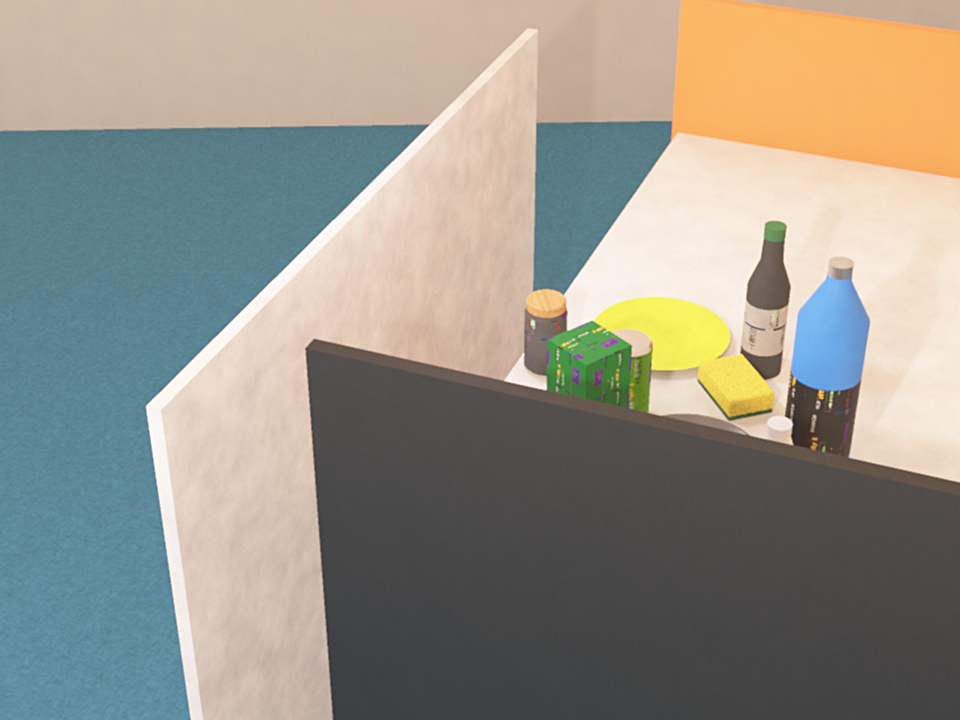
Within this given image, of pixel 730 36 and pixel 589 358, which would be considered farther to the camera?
pixel 730 36

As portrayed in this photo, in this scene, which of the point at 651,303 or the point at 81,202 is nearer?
the point at 651,303

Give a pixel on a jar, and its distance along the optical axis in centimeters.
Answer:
(542, 327), 221.8 centimeters

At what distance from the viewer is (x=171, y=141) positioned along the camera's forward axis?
4.984 metres

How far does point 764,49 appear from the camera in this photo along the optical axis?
2794 mm

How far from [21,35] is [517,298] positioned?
2412mm

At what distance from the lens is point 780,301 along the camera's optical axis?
2.190 meters

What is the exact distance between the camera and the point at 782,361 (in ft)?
7.539

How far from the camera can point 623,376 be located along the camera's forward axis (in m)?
1.926

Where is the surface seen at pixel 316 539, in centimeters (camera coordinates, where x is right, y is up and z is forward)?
(-25.3, -27.8, 247.5)

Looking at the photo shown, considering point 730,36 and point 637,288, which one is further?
point 730,36

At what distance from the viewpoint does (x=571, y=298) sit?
2.446 metres

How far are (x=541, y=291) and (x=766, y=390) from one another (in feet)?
1.117

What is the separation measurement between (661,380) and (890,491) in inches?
32.11

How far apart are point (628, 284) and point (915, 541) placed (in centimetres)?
106.1

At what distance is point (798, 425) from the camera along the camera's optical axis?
2.008 m

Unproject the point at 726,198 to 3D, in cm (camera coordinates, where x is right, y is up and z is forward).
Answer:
(42.0, 27.5, 272.1)

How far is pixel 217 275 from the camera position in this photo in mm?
4289

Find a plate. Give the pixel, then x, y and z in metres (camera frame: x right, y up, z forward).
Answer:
(670, 329), at (0.282, 0.045, 2.363)
